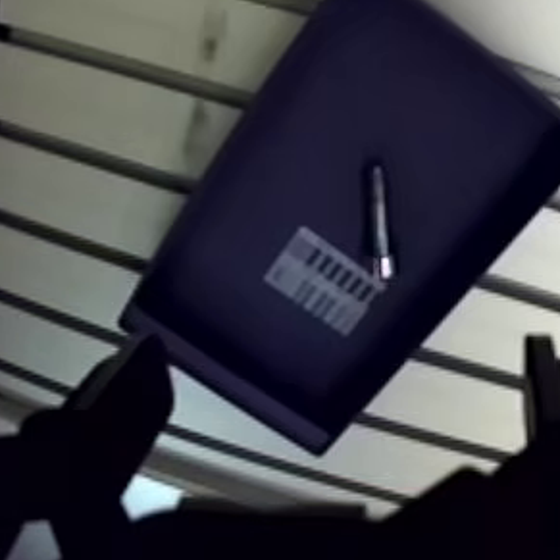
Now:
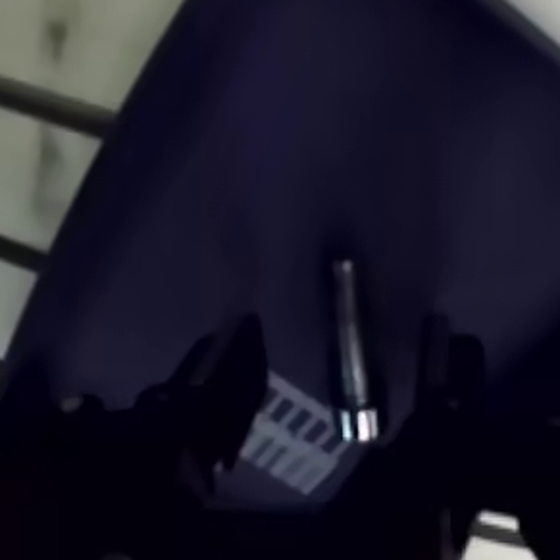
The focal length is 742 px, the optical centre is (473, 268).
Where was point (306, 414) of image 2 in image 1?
[349, 273]
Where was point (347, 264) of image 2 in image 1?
[378, 169]
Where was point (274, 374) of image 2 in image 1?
[330, 246]
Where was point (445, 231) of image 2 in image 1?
[433, 154]
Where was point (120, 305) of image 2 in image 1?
[239, 207]
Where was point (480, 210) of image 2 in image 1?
[451, 141]
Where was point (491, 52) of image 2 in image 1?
[455, 56]
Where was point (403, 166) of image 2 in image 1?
[410, 118]
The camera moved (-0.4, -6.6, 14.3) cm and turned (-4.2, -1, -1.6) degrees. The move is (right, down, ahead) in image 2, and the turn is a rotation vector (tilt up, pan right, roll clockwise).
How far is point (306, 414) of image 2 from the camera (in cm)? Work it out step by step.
Same point in image 1: (349, 273)
Lens distortion: small
Corrected for the turn = (349, 273) rotated by (4.2, 1, 1.6) degrees = (363, 215)
Disparity in y = 215 - 414 = -199 px
Pixels from centre = 215 - 268 = -53 px
Depth = (focal length × move down - pixels from centre × move ahead) / disparity = (742 × (-6.6) - (-53) × 14.3) / (-199) = (-4897.2 - (-757.9)) / (-199) = -4139.3 / (-199) = 20.8 cm
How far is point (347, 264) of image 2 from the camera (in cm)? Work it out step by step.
Same point in image 1: (378, 169)
Lens distortion: small
Corrected for the turn = (378, 169) rotated by (4.2, 1, 1.6) degrees = (394, 111)
Disparity in y = 111 - 264 = -153 px
Pixels from centre = 111 - 268 = -157 px
Depth = (focal length × move down - pixels from centre × move ahead) / disparity = (742 × (-6.6) - (-157) × 14.3) / (-153) = (-4897.2 - (-2245.1)) / (-153) = -2652.1 / (-153) = 17.3 cm
